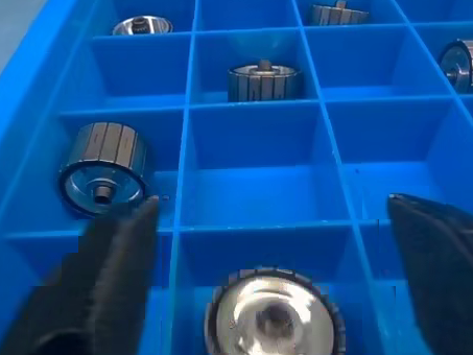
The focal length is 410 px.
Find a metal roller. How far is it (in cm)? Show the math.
Location: (274, 331)
Opposite edges: (205, 336), (345, 336)
Span in pixels = 345 - 205 = 140 px
Actual span ≈ 3.9 cm
Depth = focal length · actual span / span in pixels = 410 · 3.9 / 140 = 11.4 cm
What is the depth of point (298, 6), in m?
0.239
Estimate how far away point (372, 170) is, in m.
0.178
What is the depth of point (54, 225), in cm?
15.1
